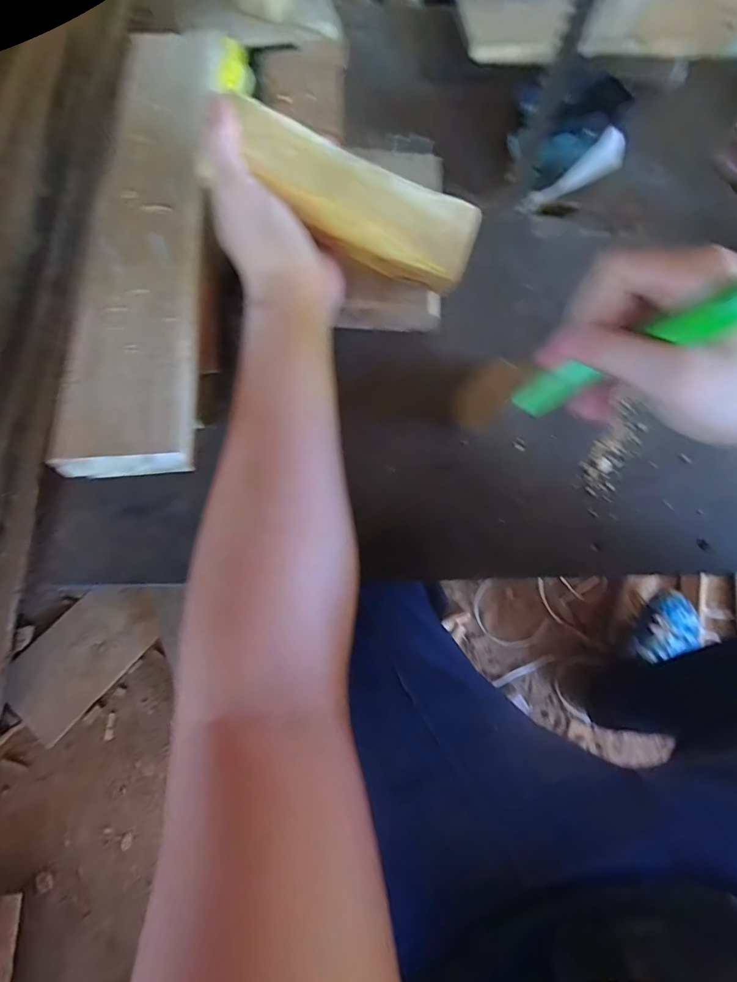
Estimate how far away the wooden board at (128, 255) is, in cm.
33.0
